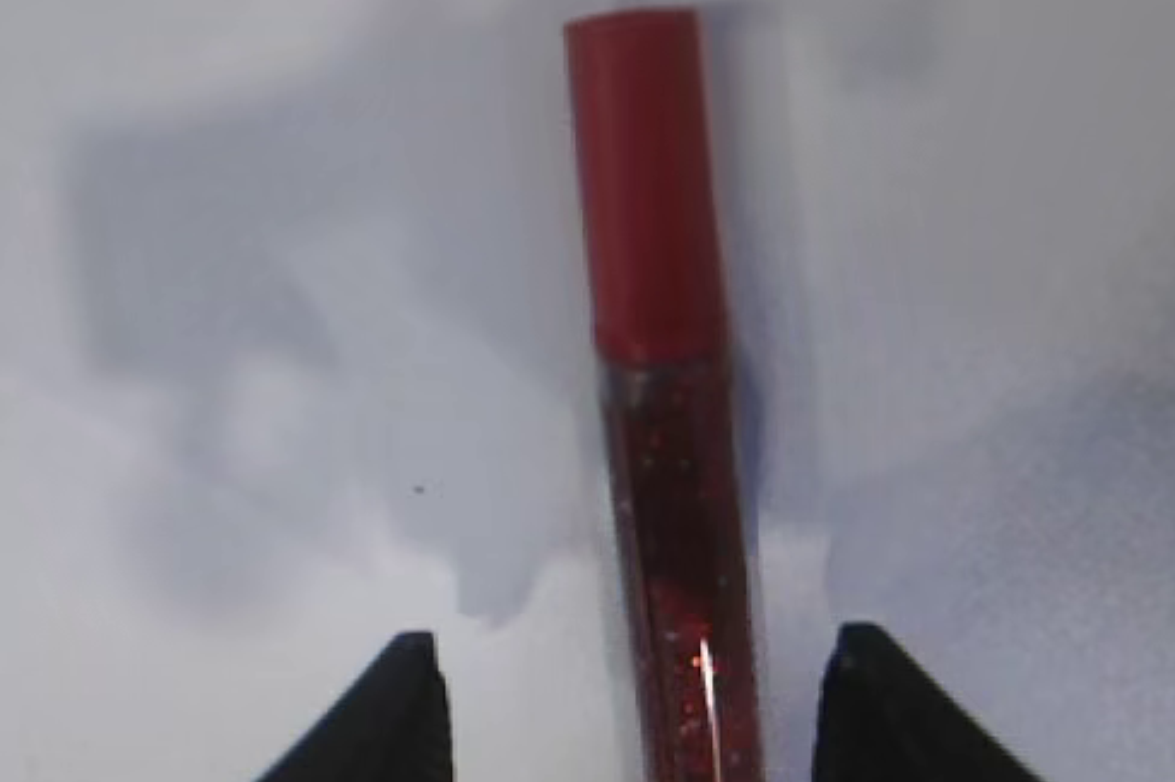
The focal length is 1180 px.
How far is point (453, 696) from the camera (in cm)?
14.3
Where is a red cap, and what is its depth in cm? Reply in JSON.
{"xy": [651, 196], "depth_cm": 10.9}
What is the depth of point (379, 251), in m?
0.122
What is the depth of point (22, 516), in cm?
13.4
